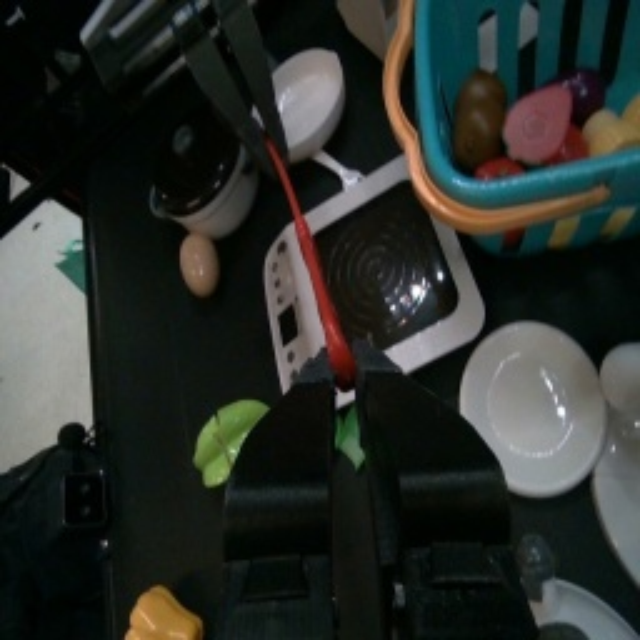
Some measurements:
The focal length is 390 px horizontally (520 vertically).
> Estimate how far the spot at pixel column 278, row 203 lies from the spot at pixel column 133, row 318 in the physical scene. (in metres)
0.196 m
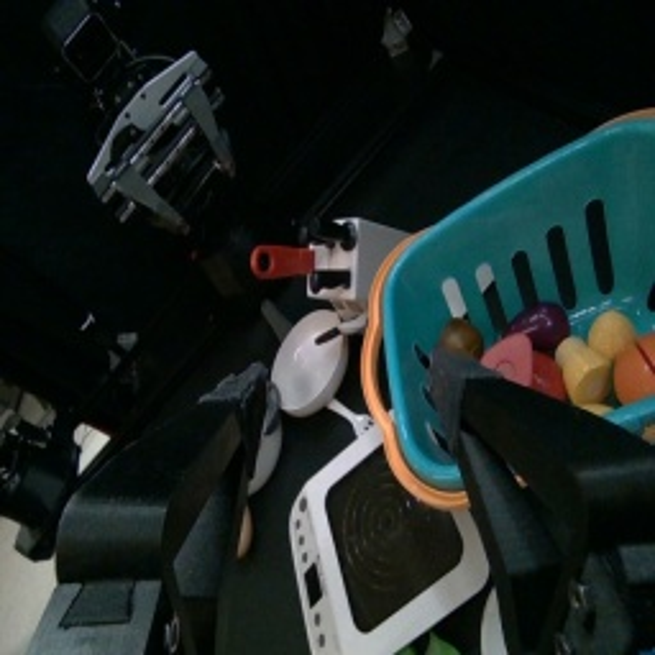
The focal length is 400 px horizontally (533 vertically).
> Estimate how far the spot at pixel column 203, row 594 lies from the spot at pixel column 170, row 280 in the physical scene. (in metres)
0.731 m
